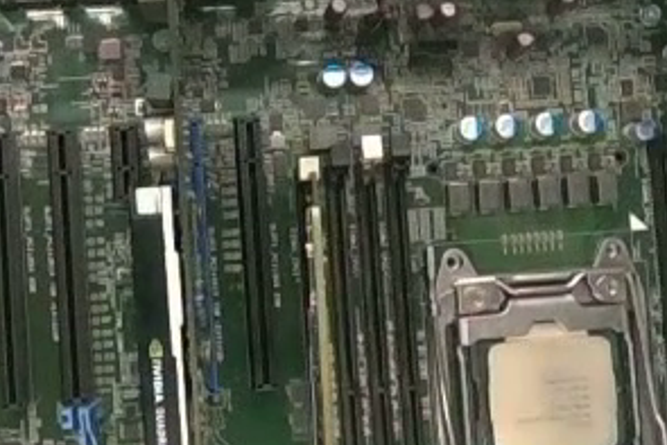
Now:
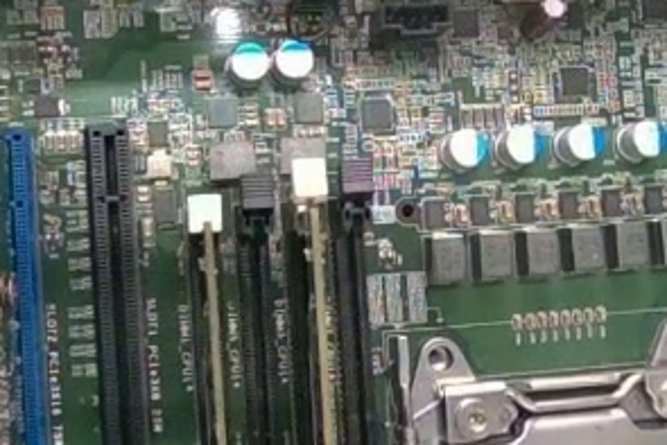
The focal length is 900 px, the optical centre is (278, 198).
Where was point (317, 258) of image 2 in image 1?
[376, 198]
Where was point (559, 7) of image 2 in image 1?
[529, 39]
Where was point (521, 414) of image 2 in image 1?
[506, 296]
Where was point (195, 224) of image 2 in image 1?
[304, 175]
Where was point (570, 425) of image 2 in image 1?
[538, 304]
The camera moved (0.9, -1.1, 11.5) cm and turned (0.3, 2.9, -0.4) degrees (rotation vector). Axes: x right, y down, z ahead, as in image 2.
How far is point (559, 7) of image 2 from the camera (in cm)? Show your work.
Match in image 1: (529, 39)
Lens distortion: small
With the camera's turn undone = (529, 39) rotated by (-0.3, -2.9, 0.4) degrees = (481, 47)
Parallax in x = 481 - 559 = -78 px
Pixels from centre = 481 - 278 = 203 px
Depth = (focal length * move right - pixels from centre * move ahead) / parallax = (900 * 0.9 - 203 * 11.5) / (-78) = (810 - 2334.5) / (-78) = -1524.5 / (-78) = 19.5 cm
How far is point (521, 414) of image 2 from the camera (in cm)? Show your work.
Match in image 1: (506, 296)
Lens distortion: small
With the camera's turn undone = (506, 296) rotated by (-0.3, -2.9, 0.4) degrees = (458, 301)
Parallax in y = 301 - 414 = -113 px
Pixels from centre = 301 - 198 = 103 px
Depth = (focal length * move down - pixels from centre * move ahead) / parallax = (900 * (-1.1) - 103 * 11.5) / (-113) = (-990 - 1184.5) / (-113) = -2174.5 / (-113) = 19.2 cm
